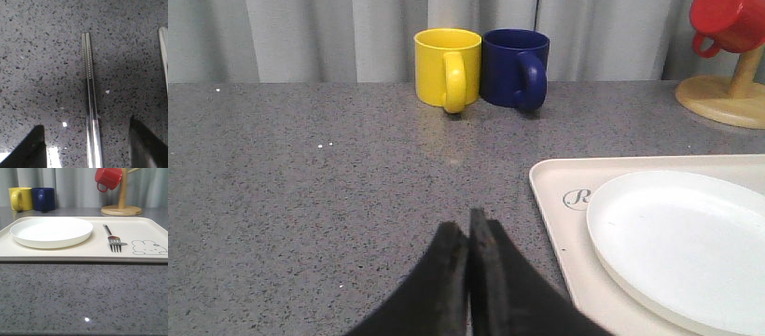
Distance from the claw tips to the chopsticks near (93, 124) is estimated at 4 inches.
